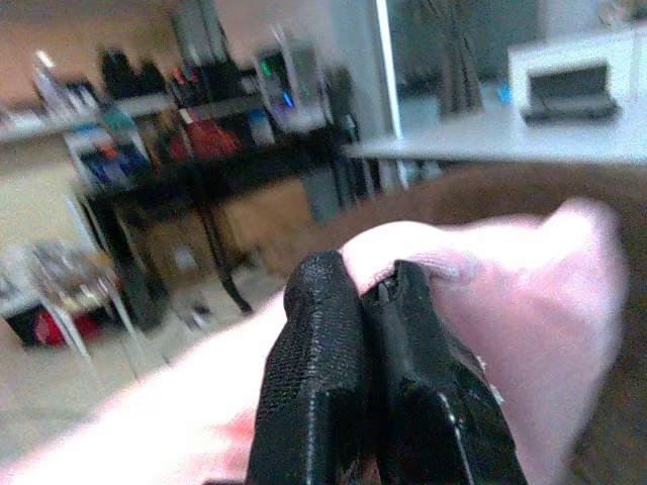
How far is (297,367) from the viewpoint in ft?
0.199

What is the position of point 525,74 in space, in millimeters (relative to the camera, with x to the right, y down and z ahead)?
(642, -535, 1309)

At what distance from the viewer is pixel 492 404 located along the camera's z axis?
0.200 ft

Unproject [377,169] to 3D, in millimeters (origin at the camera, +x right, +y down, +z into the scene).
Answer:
(144, -198, 1137)

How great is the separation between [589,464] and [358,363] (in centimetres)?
57.7

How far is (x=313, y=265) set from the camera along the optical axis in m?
0.083

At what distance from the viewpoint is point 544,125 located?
96.3 cm

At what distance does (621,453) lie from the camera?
0.421 metres

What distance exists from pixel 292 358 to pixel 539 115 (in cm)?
108.6

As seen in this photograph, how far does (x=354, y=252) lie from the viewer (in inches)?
3.46

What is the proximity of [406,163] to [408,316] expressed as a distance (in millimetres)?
950

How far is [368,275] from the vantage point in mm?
83

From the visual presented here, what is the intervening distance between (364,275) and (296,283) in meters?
0.014

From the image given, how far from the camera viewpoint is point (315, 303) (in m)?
0.072

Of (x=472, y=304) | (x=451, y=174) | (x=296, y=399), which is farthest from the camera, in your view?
(x=451, y=174)

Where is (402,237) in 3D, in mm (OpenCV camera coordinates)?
(17, -1, 90)

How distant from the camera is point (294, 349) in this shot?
6.4cm

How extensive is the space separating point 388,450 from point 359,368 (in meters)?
0.014

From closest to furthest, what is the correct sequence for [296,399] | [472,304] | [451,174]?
[296,399], [472,304], [451,174]

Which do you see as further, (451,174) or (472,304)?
(451,174)

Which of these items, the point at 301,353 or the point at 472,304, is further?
the point at 472,304

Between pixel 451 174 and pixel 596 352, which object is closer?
pixel 596 352

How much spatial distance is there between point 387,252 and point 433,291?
0.80 inches
